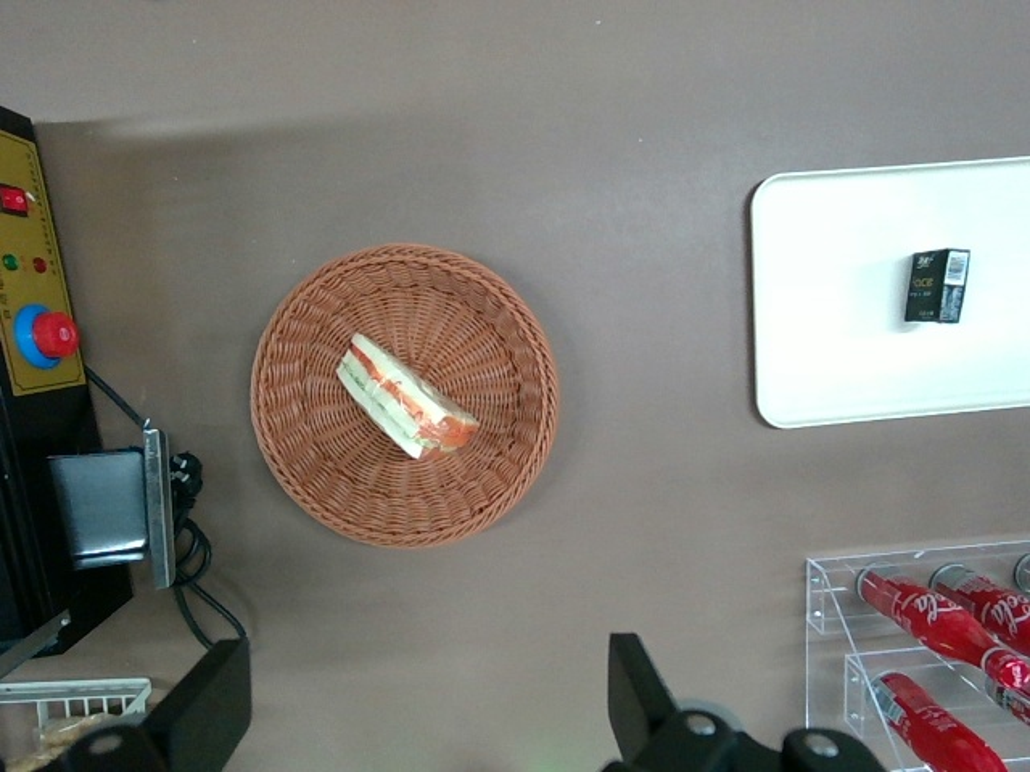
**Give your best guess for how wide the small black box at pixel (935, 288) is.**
0.05 m

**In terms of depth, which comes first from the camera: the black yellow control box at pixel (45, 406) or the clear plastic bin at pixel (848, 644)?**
the black yellow control box

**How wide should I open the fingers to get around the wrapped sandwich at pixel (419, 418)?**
0.06 m

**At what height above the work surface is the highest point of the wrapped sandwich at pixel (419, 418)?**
0.09 m

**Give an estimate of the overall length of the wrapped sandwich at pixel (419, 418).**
0.14 m

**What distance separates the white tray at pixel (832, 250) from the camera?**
0.65 m

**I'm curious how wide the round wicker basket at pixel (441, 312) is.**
0.29 m

